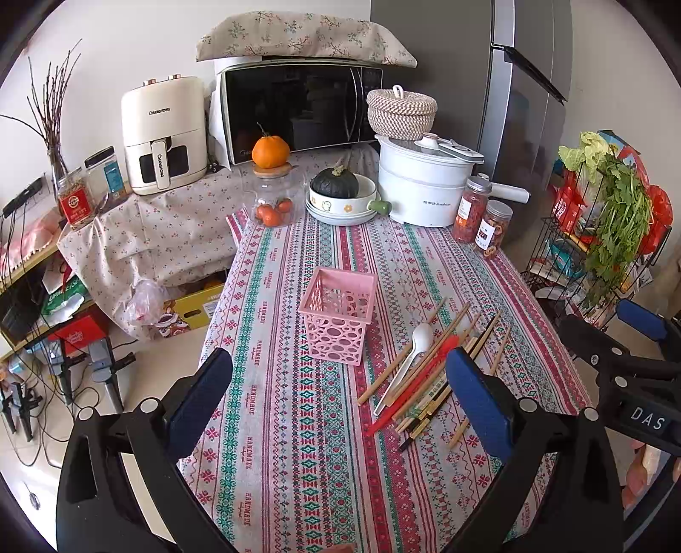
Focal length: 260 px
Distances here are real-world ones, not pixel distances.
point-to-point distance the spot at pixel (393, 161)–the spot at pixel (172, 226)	559 mm
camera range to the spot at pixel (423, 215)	547 mm
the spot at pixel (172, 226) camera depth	567 mm
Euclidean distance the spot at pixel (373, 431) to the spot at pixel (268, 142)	531 mm
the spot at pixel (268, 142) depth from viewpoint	472 mm
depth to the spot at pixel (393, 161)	508 mm
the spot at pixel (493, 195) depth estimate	573 mm
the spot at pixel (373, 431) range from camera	262 mm
